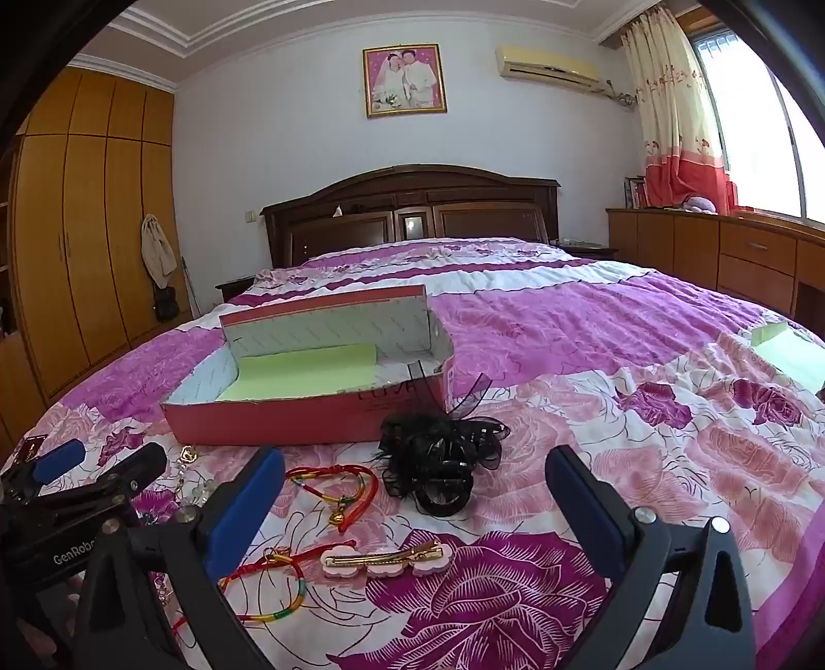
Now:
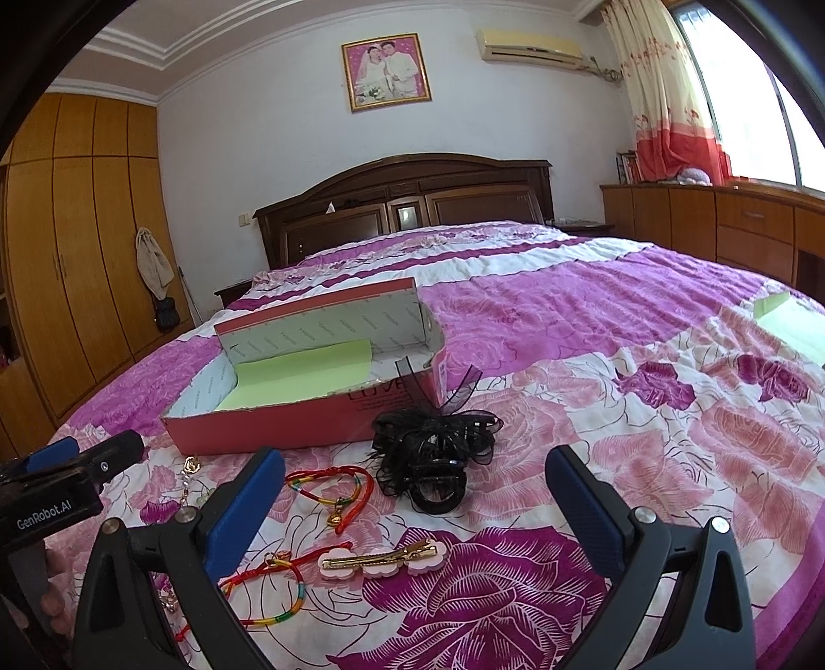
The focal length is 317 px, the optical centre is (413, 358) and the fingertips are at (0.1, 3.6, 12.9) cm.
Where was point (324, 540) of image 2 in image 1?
[325, 538]
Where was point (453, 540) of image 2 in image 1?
[457, 543]
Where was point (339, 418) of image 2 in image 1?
[346, 416]
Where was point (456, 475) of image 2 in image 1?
[463, 478]
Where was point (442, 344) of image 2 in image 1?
[451, 352]
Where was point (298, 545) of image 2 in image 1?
[299, 541]
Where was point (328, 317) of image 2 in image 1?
[334, 318]
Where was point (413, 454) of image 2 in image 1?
[421, 456]
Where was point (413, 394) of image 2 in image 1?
[422, 398]
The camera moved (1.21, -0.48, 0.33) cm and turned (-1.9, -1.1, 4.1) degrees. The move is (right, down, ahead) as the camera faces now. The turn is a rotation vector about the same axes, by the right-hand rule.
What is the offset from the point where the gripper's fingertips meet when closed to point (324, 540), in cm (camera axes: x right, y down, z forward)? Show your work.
Match in image 1: (325, 538)
Lens distortion: too large to triangulate
Estimated depth ≈ 15.8 cm
Right of the camera ≈ -5.2 cm
Down from the camera ≈ 10.6 cm
Offset = (right, down, depth) − fingertips = (-5.2, 10.6, 15.8) − (0.1, 3.6, 12.9) = (-5.3, 7.0, 2.9) cm
Between the fingers? no
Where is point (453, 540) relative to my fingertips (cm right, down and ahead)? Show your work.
Match in image 1: (457, 543)
Lens distortion: too large to triangulate
Estimated depth ≈ 14.3 cm
Right of the camera ≈ 2.1 cm
Down from the camera ≈ 9.4 cm
Offset = (right, down, depth) − fingertips = (2.1, 9.4, 14.3) − (0.1, 3.6, 12.9) = (2.0, 5.8, 1.4) cm
Between the fingers? no
